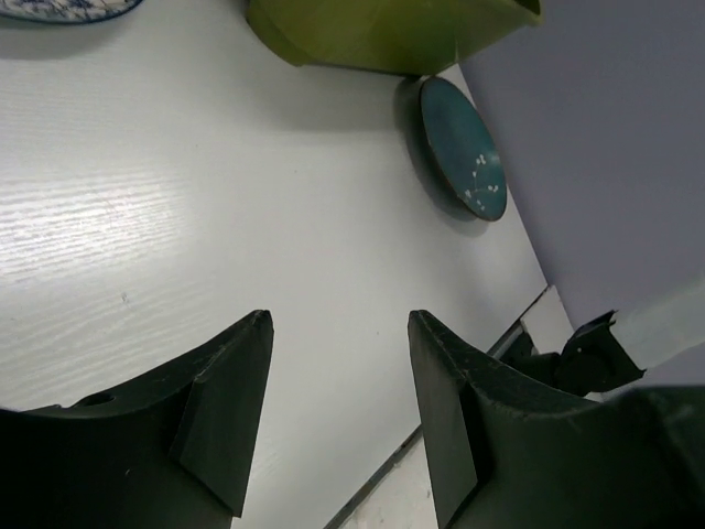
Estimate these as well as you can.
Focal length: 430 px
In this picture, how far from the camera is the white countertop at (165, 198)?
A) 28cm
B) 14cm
A)
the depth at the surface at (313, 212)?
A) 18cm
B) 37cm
B)
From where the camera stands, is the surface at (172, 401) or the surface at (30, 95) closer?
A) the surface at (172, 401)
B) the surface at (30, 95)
A)
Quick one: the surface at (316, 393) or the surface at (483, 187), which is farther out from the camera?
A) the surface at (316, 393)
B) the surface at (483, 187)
B)
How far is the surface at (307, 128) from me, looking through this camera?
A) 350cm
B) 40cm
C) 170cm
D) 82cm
B)
